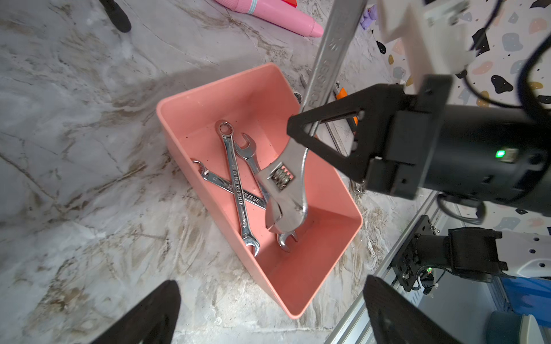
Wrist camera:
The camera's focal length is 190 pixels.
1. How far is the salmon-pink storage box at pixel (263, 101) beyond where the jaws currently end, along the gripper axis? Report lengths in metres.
0.228 metres more.
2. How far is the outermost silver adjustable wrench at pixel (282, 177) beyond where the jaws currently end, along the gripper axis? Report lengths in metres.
0.108 metres more.
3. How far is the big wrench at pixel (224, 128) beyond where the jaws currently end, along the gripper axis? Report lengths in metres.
0.210 metres more.
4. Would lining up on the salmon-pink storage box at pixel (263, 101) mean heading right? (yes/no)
no
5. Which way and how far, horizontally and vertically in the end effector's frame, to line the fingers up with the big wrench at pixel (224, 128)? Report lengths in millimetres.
You'd move 67 millimetres to the left and 23 millimetres up.
